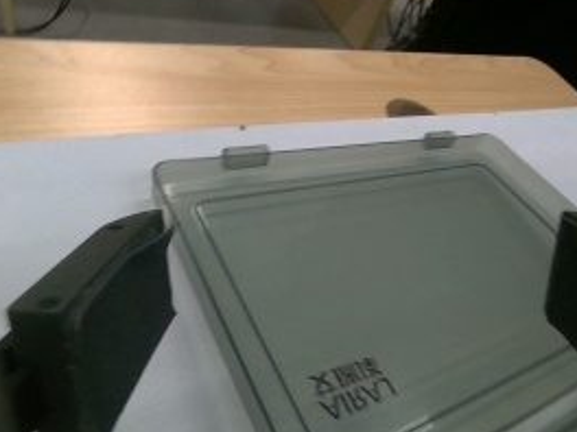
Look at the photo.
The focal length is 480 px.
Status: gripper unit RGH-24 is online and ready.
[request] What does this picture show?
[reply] A clear, grey-tinted plastic lid or shallow case with dark lettering lies on a white surface on a wooden table, with black gripper fingers at the left and right edges.
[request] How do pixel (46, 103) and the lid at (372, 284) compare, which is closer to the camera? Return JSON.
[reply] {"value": "lid at (372, 284)"}
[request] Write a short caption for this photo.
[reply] A see-through plastic lid sits between two black gripper fingers.
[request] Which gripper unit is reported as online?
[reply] RGH-24
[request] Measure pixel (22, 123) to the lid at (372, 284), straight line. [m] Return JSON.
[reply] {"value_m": 0.178}
